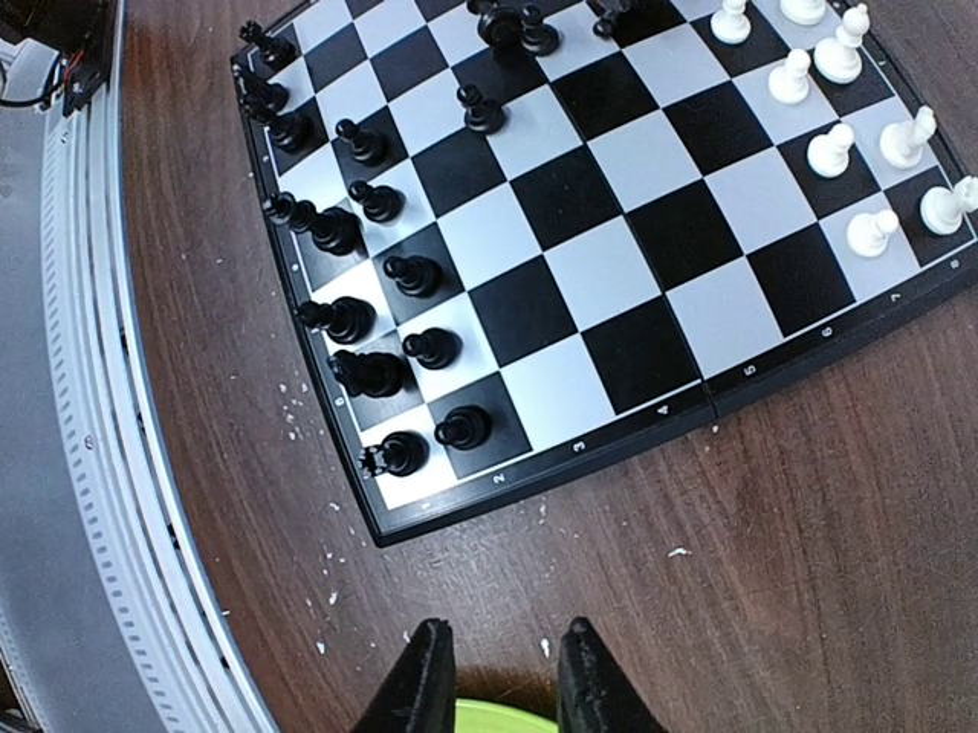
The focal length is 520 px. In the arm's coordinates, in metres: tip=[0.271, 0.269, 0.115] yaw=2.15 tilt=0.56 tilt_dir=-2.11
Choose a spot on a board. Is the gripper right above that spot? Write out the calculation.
Board: at (650, 266)
Going straight down, the gripper lands at: (577, 523)
Error right in the image ~ 0.031 m
Error up in the image ~ 0.093 m
Image right, in the arm's axes = (cos(yaw), sin(yaw)) = (cos(2.15), sin(2.15)) = (-0.547, 0.837)
Image up, in the arm's axes = (-sin(yaw), cos(yaw)) = (-0.837, -0.547)
Move = error right * image right + error up * image up = 0.031 * (-0.547, 0.837) + 0.093 * (-0.837, -0.547) = (-0.095, -0.025) m
Target = tip + move = (0.271, 0.269) + (-0.095, -0.025) = (0.176, 0.244) m
Length of the move = sqrt((-0.095)**2 + (-0.025)**2) = 0.098 m
Lined up (within 0.02 m)? 0.098 >= 0.02, so no
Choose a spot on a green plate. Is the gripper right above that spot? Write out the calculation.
Green plate: at (477, 716)
Going straight down, the gripper lands at: (577, 523)
Error right in the image ~ -0.041 m
Error up in the image ~ -0.092 m
Image right, in the arm's axes = (cos(yaw), sin(yaw)) = (cos(2.15), sin(2.15)) = (-0.547, 0.837)
Image up, in the arm's axes = (-sin(yaw), cos(yaw)) = (-0.837, -0.547)
Move = error right * image right + error up * image up = -0.041 * (-0.547, 0.837) + (-0.092) * (-0.837, -0.547) = (0.099, 0.016) m
Target = tip + move = (0.271, 0.269) + (0.099, 0.016) = (0.370, 0.285) m
Length of the move = sqrt(0.099**2 + 0.016**2) = 0.100 m
Lined up (within 0.02 m)? 0.100 >= 0.02, so no
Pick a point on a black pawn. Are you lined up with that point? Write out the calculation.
Black pawn: at (382, 202)
Going straight down, the gripper lands at: (577, 523)
Error right in the image ~ -0.068 m
Error up in the image ~ 0.127 m
Image right, in the arm's axes = (cos(yaw), sin(yaw)) = (cos(2.15), sin(2.15)) = (-0.547, 0.837)
Image up, in the arm's axes = (-sin(yaw), cos(yaw)) = (-0.837, -0.547)
Move = error right * image right + error up * image up = -0.068 * (-0.547, 0.837) + 0.127 * (-0.837, -0.547) = (-0.069, -0.126) m
Target = tip + move = (0.271, 0.269) + (-0.069, -0.126) = (0.202, 0.143) m
Length of the move = sqrt((-0.069)**2 + (-0.126)**2) = 0.144 m
Lined up (within 0.02 m)? 0.144 >= 0.02, so no
